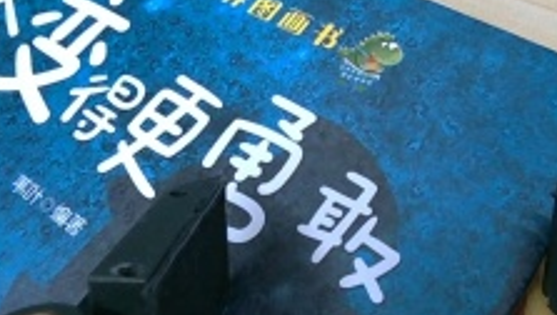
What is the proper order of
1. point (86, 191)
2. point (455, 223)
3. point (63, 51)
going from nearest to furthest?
1. point (455, 223)
2. point (86, 191)
3. point (63, 51)

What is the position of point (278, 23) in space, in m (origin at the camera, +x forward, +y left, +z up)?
(0.139, 0.000, 0.034)

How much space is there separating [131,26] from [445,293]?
107 mm

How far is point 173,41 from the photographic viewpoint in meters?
0.142

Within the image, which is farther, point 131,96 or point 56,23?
point 56,23

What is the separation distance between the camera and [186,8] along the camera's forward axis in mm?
150

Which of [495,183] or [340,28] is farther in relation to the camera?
[340,28]

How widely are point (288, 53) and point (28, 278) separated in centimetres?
7.2

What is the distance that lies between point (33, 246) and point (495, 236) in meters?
0.086

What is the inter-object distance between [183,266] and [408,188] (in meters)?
0.045

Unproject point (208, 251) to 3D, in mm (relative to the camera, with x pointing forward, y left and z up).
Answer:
(84, 10, -14)

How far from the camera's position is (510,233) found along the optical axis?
0.296 ft

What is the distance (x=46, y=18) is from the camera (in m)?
0.158

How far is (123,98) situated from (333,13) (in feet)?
0.180

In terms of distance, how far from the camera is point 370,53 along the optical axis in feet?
0.409

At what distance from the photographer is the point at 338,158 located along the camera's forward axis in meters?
0.106

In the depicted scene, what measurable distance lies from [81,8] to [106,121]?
47 millimetres

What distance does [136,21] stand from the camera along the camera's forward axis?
150 mm

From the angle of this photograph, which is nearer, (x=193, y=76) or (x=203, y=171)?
(x=203, y=171)

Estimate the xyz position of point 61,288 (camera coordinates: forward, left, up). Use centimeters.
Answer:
(10.1, 3.9, -2.4)

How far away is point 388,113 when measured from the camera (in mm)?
111

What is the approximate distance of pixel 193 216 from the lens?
82 mm

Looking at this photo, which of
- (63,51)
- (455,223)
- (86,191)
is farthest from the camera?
(63,51)
